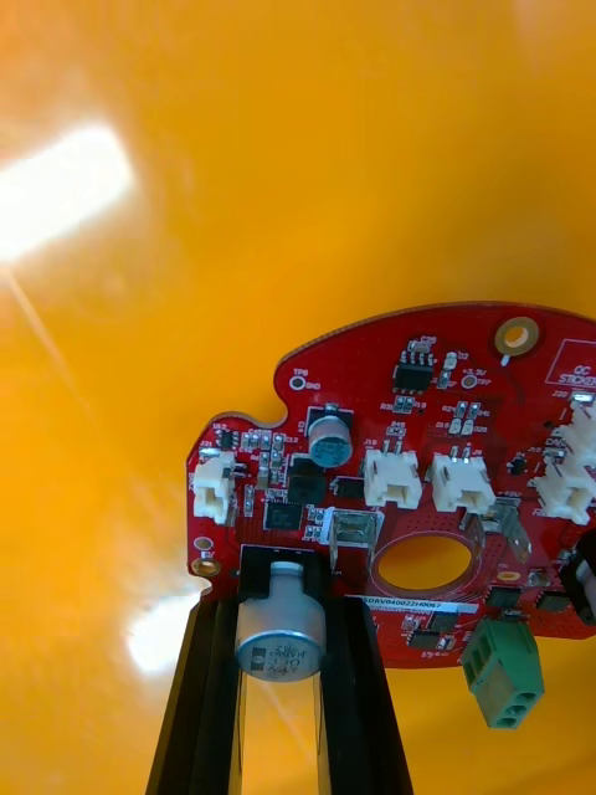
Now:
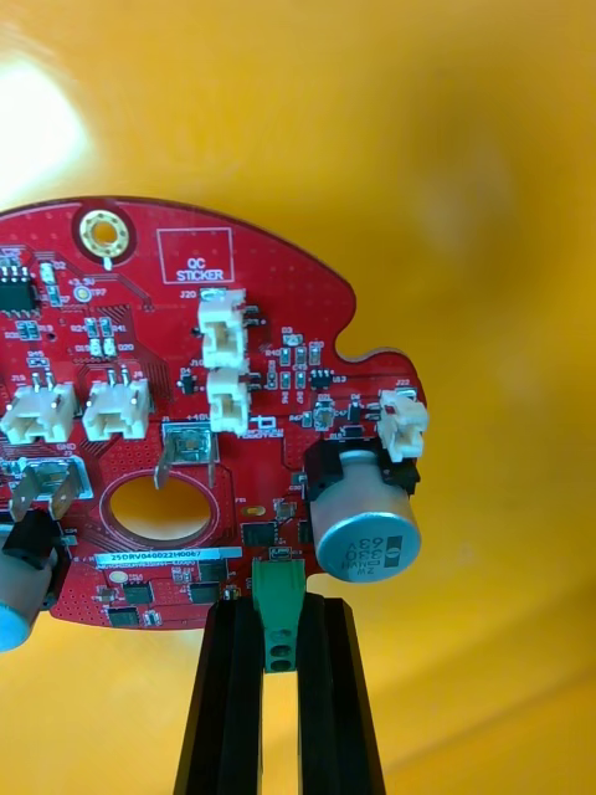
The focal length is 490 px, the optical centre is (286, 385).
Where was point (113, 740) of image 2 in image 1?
[130, 764]
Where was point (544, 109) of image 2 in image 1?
out of view
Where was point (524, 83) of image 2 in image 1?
out of view
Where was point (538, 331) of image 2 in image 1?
out of view
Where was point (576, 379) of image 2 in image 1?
out of view
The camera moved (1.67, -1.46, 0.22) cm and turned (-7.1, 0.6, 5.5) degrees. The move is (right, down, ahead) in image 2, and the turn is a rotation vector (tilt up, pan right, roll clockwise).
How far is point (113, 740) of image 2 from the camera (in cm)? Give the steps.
In image 1: (130, 764)
Lens distortion: too large to triangulate
Depth by eye ≈ 15.0 cm
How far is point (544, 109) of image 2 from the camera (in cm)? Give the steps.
In image 1: out of view, so can't triangulate
Depth by eye ≈ 9.3 cm
